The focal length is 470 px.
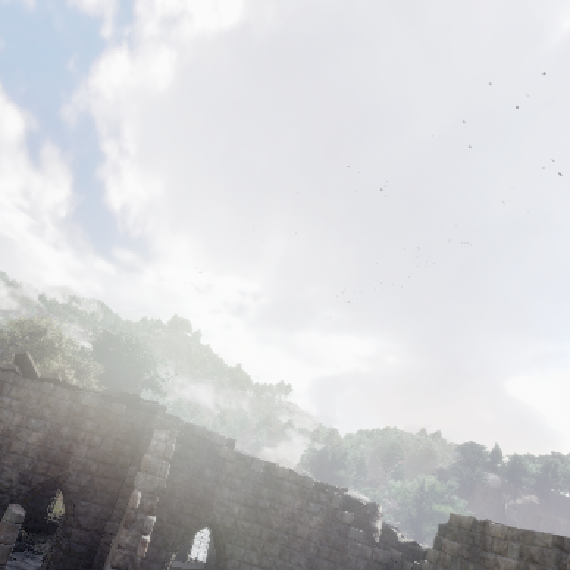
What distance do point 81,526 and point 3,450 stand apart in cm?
353

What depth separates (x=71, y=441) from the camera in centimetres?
1432

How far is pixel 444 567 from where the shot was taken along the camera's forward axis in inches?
562

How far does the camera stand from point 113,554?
31.8ft

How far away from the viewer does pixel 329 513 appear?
53.5ft

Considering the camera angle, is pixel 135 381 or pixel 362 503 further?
pixel 135 381

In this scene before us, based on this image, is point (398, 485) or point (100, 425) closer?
point (100, 425)

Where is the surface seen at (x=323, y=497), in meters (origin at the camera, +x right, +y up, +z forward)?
(1.30, -7.69, 16.45)

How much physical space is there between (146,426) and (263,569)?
20.4ft

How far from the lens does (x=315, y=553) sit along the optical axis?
15.6m

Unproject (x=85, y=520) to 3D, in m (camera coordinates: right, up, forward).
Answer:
(-6.41, -7.64, 13.65)

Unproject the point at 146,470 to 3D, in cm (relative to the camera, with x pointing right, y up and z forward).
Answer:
(-346, -465, 1083)

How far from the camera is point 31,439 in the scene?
13956 millimetres

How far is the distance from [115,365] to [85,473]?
90.9 feet

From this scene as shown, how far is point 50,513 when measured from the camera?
69.8ft

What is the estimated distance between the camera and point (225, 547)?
14.7 m

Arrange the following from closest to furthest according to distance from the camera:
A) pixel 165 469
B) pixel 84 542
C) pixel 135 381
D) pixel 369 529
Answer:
pixel 165 469
pixel 84 542
pixel 369 529
pixel 135 381

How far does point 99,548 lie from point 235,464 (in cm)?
513

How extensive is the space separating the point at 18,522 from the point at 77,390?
5.32 meters

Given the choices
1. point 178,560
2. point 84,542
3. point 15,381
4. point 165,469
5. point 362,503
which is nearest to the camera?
point 165,469

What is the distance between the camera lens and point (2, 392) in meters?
14.1

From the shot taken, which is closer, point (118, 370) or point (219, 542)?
point (219, 542)

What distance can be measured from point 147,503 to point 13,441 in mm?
6606
